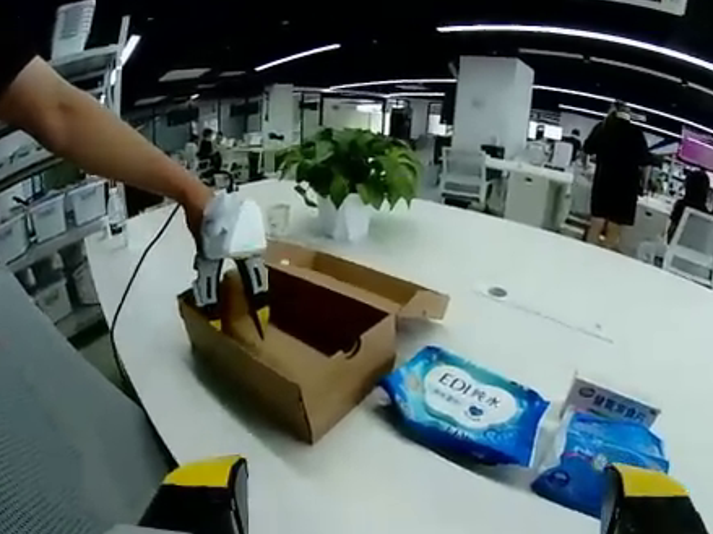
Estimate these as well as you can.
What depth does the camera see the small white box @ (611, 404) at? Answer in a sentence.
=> The small white box @ (611, 404) sits about 281 mm away.
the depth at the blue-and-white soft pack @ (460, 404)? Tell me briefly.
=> 332 mm from the camera.
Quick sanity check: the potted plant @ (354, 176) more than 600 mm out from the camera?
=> Yes.
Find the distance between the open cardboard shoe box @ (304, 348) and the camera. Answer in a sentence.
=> Its depth is about 487 mm.
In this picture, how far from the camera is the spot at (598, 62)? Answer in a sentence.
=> I'd say 3648 mm.
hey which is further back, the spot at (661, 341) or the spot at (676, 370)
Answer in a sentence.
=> The spot at (661, 341) lies farther out.
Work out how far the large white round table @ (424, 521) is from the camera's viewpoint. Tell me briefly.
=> 239 mm, roughly.
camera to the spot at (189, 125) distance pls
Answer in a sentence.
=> I'd say 5588 mm.
